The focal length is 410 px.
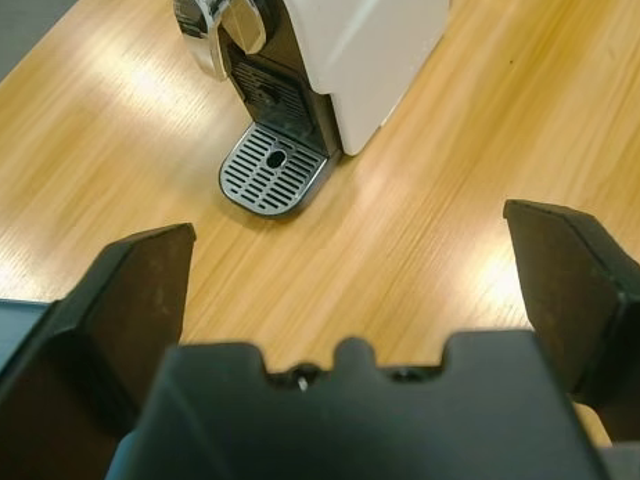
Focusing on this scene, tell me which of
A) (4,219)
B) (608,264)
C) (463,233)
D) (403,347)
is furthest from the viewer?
(4,219)

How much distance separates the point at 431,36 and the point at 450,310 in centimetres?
25.6

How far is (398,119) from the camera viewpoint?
1.286ft

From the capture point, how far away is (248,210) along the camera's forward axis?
0.363 m

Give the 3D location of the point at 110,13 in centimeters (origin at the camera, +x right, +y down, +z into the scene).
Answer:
(-24.7, -26.8, 51.2)

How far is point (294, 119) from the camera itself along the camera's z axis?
0.336 meters

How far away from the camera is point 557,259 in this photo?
0.092m

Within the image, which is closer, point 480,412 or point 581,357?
point 480,412

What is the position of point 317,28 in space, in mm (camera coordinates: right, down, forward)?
(-1, -122, 242)

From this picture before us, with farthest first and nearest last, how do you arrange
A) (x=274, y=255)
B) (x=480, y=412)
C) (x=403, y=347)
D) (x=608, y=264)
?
(x=274, y=255)
(x=403, y=347)
(x=608, y=264)
(x=480, y=412)

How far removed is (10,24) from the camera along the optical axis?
5.773 ft

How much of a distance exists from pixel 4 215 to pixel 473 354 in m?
0.509

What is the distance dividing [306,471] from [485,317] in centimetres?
30.5

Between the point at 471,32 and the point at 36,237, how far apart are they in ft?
1.554

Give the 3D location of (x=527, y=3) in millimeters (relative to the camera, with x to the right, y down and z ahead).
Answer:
(211, -242, 411)

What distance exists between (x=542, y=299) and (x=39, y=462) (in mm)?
108

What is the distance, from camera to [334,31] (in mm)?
256

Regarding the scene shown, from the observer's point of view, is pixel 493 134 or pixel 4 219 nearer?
pixel 493 134

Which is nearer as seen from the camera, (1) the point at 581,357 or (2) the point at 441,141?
(1) the point at 581,357

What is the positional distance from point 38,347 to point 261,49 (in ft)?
0.754

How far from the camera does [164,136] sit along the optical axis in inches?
17.08

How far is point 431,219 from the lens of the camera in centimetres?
35.1

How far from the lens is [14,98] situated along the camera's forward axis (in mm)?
491
